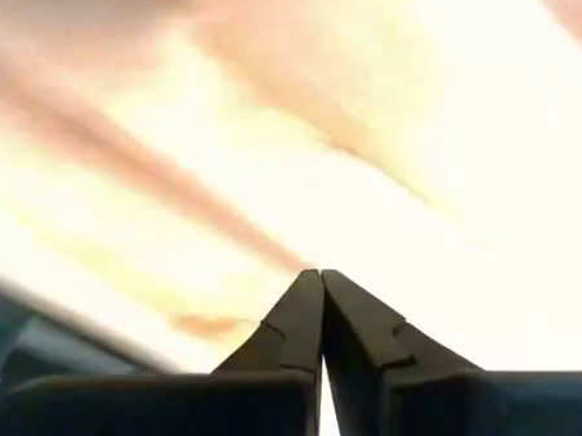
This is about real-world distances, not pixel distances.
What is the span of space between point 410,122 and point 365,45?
22mm

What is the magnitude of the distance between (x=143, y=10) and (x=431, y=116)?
7.2 centimetres

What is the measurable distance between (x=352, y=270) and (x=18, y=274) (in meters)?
0.12

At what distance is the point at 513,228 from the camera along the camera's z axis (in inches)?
4.64

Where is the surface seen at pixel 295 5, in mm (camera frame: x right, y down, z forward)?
(1, -46, 90)

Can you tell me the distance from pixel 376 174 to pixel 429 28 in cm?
3.8

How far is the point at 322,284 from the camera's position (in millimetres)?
95

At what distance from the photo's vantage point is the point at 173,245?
136 millimetres

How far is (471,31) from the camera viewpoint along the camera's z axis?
0.09 metres

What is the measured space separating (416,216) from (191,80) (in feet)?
0.23

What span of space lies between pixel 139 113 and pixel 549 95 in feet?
0.33

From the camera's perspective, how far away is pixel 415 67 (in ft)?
0.31

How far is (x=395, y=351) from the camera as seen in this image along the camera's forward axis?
0.06 metres

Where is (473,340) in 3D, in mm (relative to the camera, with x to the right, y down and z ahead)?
(64, 43, 147)

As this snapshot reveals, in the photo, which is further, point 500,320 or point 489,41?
point 500,320

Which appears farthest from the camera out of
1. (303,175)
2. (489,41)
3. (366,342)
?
(303,175)

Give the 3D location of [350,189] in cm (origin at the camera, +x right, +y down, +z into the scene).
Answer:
(1.7, -0.8, 11.6)

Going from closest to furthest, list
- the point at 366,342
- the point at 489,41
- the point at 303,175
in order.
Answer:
1. the point at 366,342
2. the point at 489,41
3. the point at 303,175

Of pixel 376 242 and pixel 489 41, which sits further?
pixel 376 242

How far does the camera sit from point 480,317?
14.0 cm

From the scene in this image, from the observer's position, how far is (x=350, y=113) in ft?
0.34

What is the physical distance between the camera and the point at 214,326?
0.519 ft
